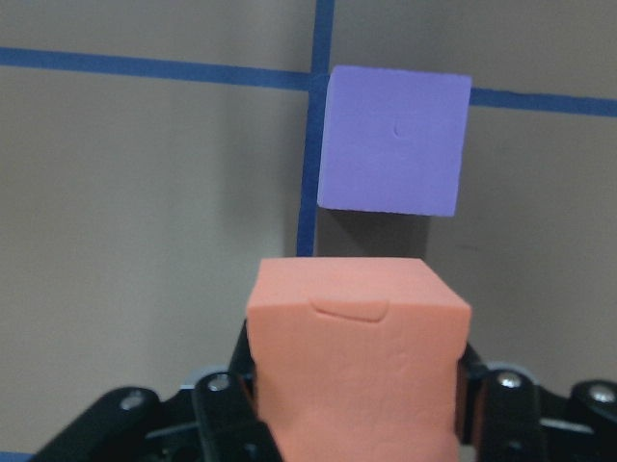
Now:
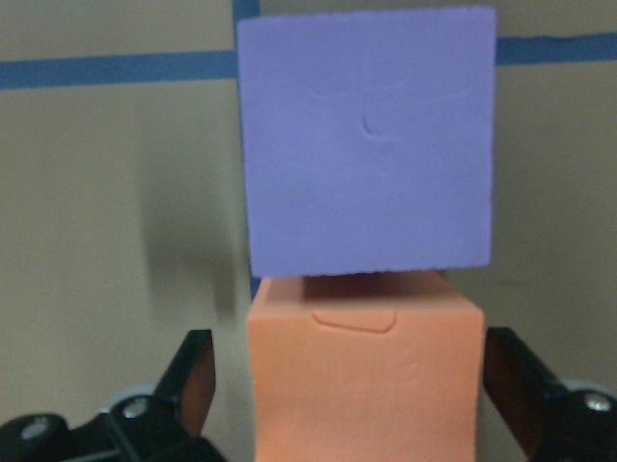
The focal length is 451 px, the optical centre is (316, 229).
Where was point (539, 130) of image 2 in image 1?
[498, 150]
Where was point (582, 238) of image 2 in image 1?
[518, 224]
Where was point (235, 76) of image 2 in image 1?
[308, 90]
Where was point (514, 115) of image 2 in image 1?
[483, 138]
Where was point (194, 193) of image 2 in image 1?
[269, 162]
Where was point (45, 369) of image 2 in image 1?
[149, 269]
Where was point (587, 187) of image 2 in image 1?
[525, 191]
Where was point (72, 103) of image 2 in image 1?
[198, 92]
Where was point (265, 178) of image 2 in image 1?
[337, 152]
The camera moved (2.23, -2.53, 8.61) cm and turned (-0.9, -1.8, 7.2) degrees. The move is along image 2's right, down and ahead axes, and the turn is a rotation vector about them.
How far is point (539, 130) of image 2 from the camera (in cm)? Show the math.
Same point in image 1: (498, 150)
Lens distortion: small
Corrected for the turn = (498, 150) rotated by (0.9, 1.8, -7.2) degrees = (503, 118)
Shift in x = 503 - 539 = -36 px
Pixels from centre = 503 - 316 = 187 px
Depth = (focal length * move right - pixels from centre * move ahead) / shift = (451 * 2.23 - 187 * 8.61) / (-36) = (1005.73 - 1610.07) / (-36) = -604.34 / (-36) = 16.8 cm
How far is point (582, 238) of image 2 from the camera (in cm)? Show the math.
Same point in image 1: (518, 224)
Lens distortion: small
Corrected for the turn = (518, 224) rotated by (0.9, 1.8, -7.2) degrees = (533, 190)
Shift in x = 533 - 582 = -49 px
Pixels from centre = 533 - 316 = 217 px
Depth = (focal length * move right - pixels from centre * move ahead) / shift = (451 * 2.23 - 217 * 8.61) / (-49) = (1005.73 - 1868.37) / (-49) = -862.64 / (-49) = 17.6 cm
